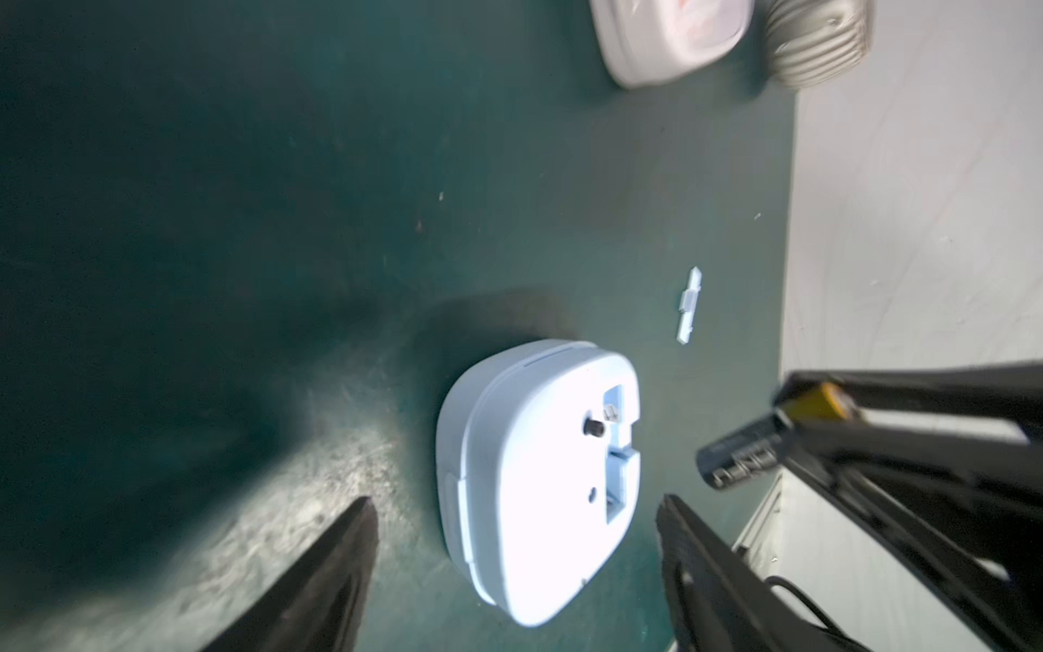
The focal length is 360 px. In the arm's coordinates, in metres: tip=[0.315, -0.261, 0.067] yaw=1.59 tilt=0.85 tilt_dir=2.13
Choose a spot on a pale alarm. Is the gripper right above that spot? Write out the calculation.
Pale alarm: pixel (531, 486)
Going straight down, the gripper lands at: (416, 456)
Error right in the picture ≈ 0.023 m
Error up in the picture ≈ -0.005 m
Picture right, in the arm's axes = (cos(yaw), sin(yaw)) = (cos(1.59), sin(1.59)) = (-0.019, 1.000)
Picture up, in the arm's axes = (-sin(yaw), cos(yaw)) = (-1.000, -0.019)
Move = error right · picture right + error up · picture up = 0.023 · (-0.019, 1.000) + (-0.005) · (-1.000, -0.019) = (0.005, 0.023) m
New position = tip + move = (0.315, -0.261) + (0.005, 0.023) = (0.320, -0.238) m
Length of the move = √(0.005² + 0.023²) = 0.024 m
Lined up (within 0.02 m)? 0.024 ≥ 0.02, so no
